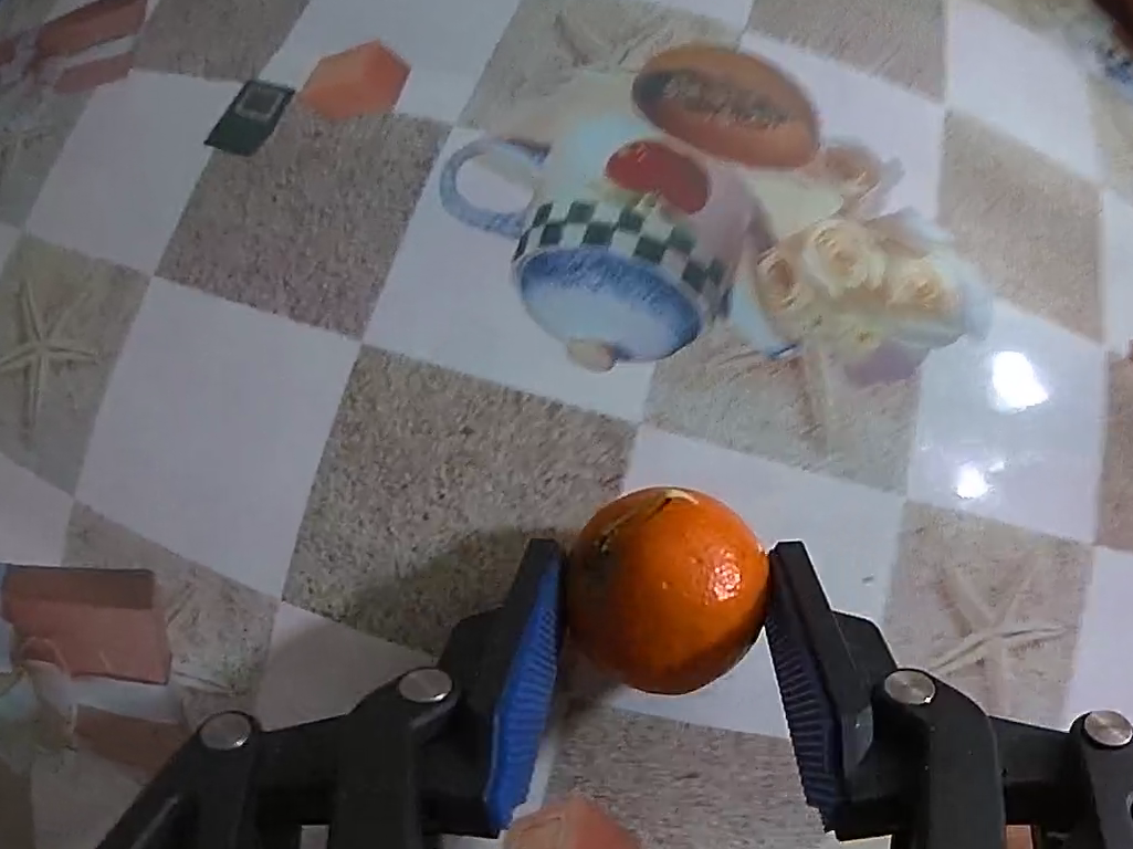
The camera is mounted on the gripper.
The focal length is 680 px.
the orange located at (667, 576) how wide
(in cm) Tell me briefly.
I'd estimate 3.4 cm.
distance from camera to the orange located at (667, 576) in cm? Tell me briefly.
That's 10.4 cm.
